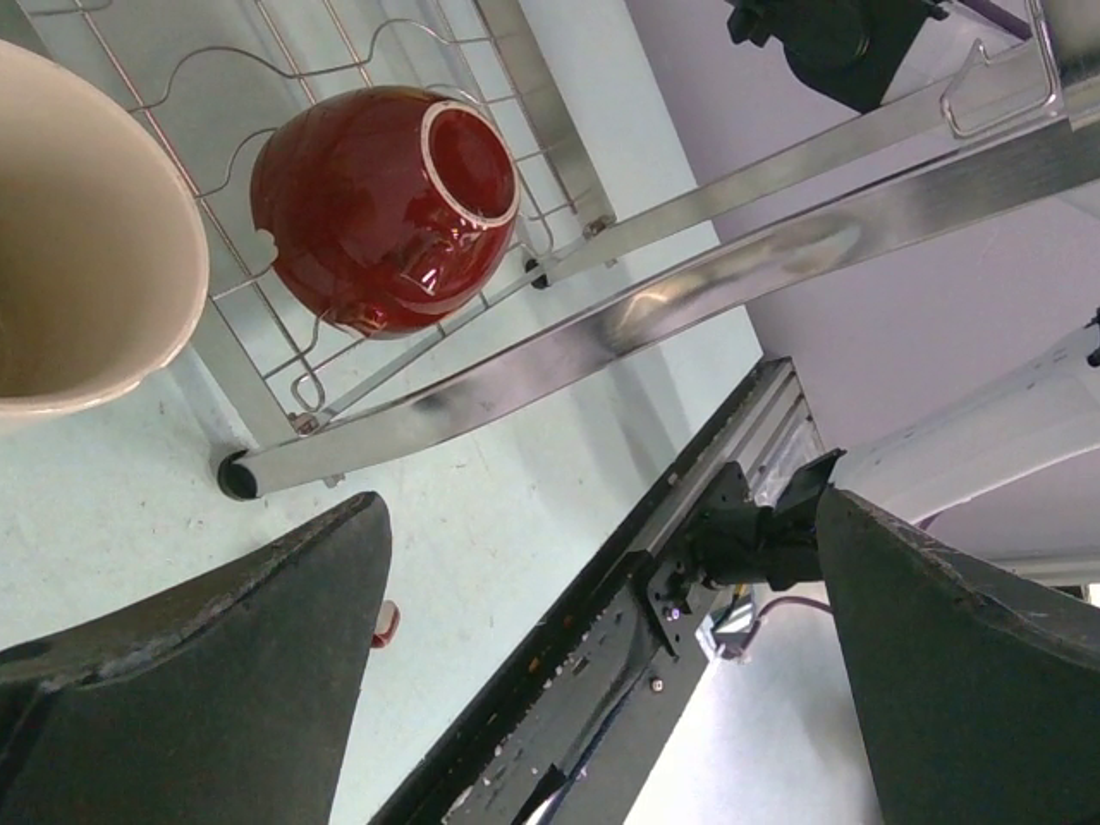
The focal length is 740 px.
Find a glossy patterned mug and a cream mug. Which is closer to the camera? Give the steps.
Glossy patterned mug: at (384, 184), depth ≈ 29.7 cm
Cream mug: at (40, 236), depth ≈ 23.3 cm
Compare the depths: 23.3 < 29.7
Answer: cream mug
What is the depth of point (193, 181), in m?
0.345
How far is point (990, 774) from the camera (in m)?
0.081
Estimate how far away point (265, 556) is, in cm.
10.6
